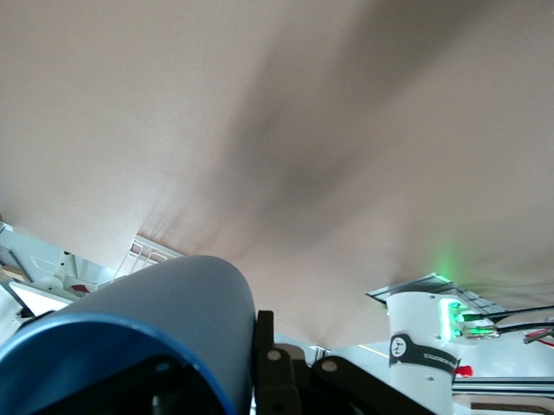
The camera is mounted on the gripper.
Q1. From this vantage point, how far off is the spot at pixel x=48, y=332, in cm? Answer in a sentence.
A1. Relative to the camera, the spot at pixel x=48, y=332 sits at a depth of 11.2 centimeters.

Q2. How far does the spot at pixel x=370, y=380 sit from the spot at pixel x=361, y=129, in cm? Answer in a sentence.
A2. Measured in 3D, the distance from the spot at pixel x=361, y=129 to the spot at pixel x=370, y=380 is 33.2 centimeters.

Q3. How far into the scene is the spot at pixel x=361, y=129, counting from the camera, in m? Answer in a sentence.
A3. The depth of the spot at pixel x=361, y=129 is 0.393 meters.

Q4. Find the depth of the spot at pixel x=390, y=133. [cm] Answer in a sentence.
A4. The spot at pixel x=390, y=133 sits 38.7 centimeters from the camera.

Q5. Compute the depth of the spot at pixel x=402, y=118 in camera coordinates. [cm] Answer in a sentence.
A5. From where the picture was taken, the spot at pixel x=402, y=118 is about 36.7 centimeters away.

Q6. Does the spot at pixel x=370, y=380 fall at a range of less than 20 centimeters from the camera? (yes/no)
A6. yes

